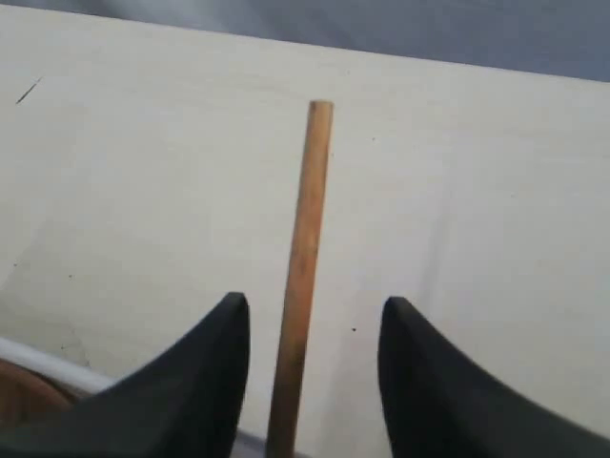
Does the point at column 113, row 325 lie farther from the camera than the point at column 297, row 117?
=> No
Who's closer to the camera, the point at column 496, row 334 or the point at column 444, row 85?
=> The point at column 496, row 334
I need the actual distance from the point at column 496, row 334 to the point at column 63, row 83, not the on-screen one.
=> 0.275 meters
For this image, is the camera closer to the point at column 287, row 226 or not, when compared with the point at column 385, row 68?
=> Yes
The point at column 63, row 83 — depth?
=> 0.287 meters
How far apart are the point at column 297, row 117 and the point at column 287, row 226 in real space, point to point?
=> 0.066 meters
